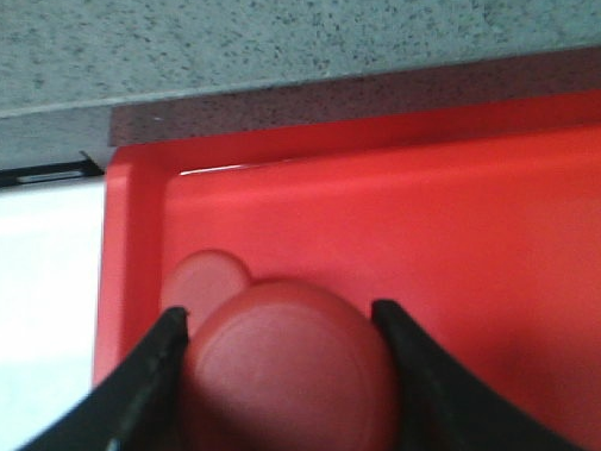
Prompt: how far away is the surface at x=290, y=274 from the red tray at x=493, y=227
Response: 10.8 centimetres.

